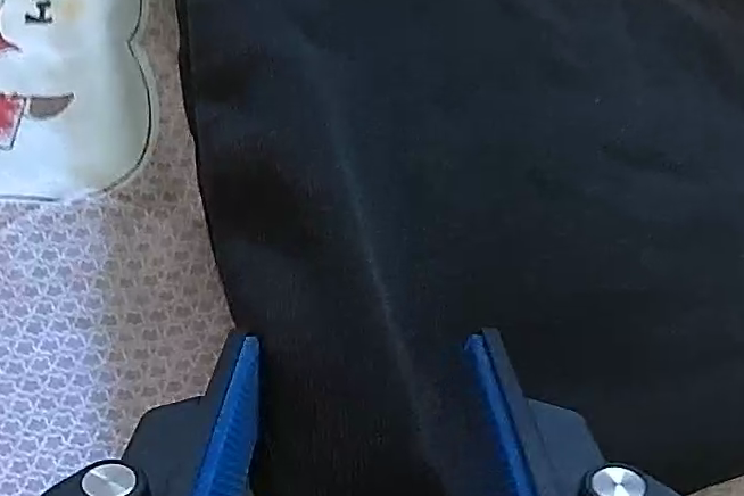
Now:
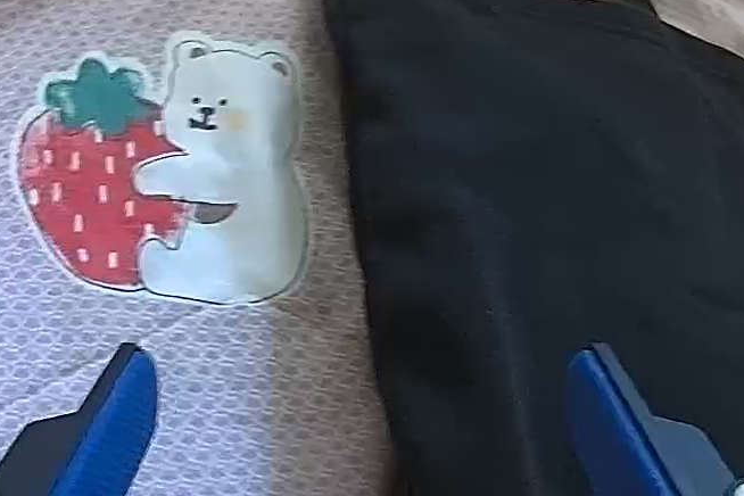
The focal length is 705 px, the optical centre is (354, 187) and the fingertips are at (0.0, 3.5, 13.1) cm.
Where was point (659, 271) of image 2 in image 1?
[558, 127]
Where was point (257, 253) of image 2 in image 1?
[94, 142]
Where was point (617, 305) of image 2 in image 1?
[509, 165]
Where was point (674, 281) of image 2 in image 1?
[578, 138]
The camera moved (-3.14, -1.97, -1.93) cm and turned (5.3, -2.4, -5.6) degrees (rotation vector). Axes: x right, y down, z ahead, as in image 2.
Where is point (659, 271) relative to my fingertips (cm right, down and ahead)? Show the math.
Match in image 1: (558, 127)
Lens distortion: too large to triangulate
Estimated depth ≈ 20.4 cm
Right of the camera ≈ 9.5 cm
Down from the camera ≈ 2.6 cm
From the fingertips = (right, down, depth) − fingertips = (9.5, 2.6, 20.4) − (0.0, 3.5, 13.1) = (9.5, -0.9, 7.3) cm
Is that point where the fingertips would close? no
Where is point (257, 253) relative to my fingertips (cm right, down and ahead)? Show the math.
Match in image 1: (94, 142)
Lens distortion: too large to triangulate
Estimated depth ≈ 19.4 cm
Right of the camera = (x − centre x) × depth ÷ focal length = (257 − 354) × 19.4 ÷ 705 = -2.7 cm
Down from the camera = (y − centre y) × depth ÷ focal length = (253 − 187) × 19.4 ÷ 705 = 1.8 cm
From the fingertips = (right, down, depth) − fingertips = (-2.7, 1.8, 19.4) − (0.0, 3.5, 13.1) = (-2.7, -1.7, 6.3) cm
Is that point where the fingertips would close? no
